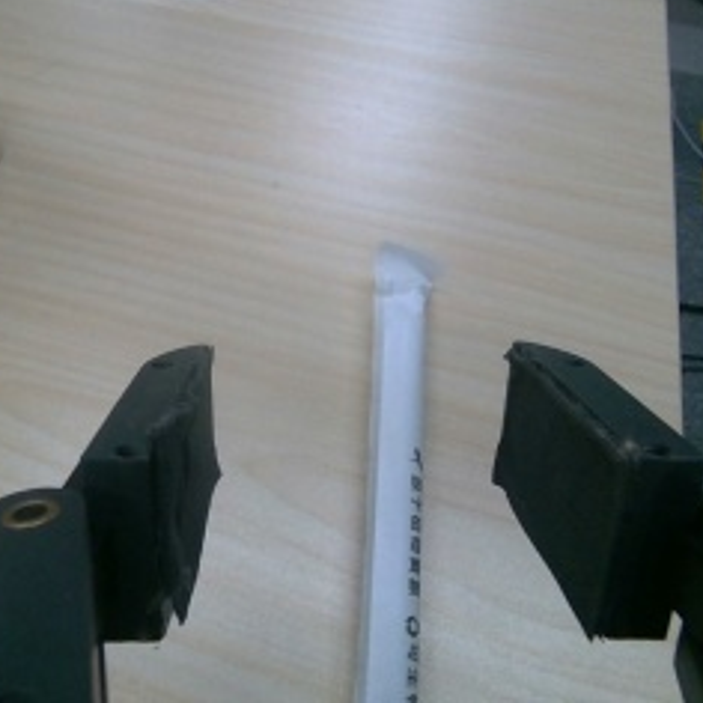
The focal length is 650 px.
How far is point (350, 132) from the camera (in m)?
0.280
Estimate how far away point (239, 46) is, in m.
0.315
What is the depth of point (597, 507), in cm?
7.5
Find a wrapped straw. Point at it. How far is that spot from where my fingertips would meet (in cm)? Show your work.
Where the fingertips would meet: at (350, 395), depth ≈ 11.2 cm
Wrapped straw: at (397, 466), depth ≈ 18.9 cm
Ahead = object depth - fingertip depth = 18.9 - 11.2 = 7.7 cm
Right of the fingertips ≈ 2.0 cm
Down from the fingertips ≈ 2.6 cm
Straight-line distance = √(ahead² + right² + down²) = √(7.7² + 2.0² + 2.6²) = 8.4 cm
